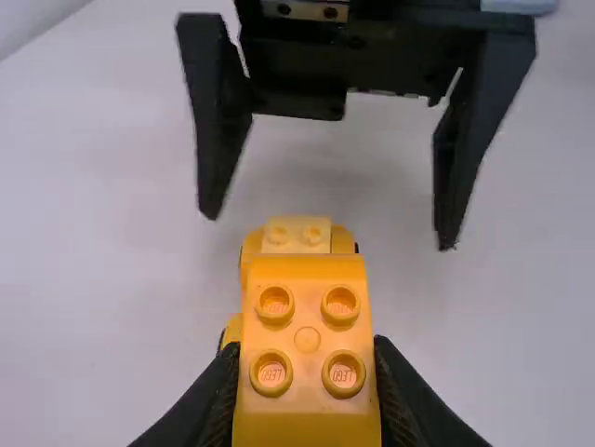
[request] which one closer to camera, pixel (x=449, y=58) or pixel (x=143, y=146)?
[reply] Pixel (x=449, y=58).
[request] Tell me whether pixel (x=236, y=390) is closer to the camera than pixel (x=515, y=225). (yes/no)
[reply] Yes.
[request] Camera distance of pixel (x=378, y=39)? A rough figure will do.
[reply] Roughly 0.14 m.
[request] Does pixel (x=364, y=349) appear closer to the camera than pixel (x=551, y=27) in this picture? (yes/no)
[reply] Yes.
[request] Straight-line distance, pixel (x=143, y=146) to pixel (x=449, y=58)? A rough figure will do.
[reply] Roughly 0.23 m.
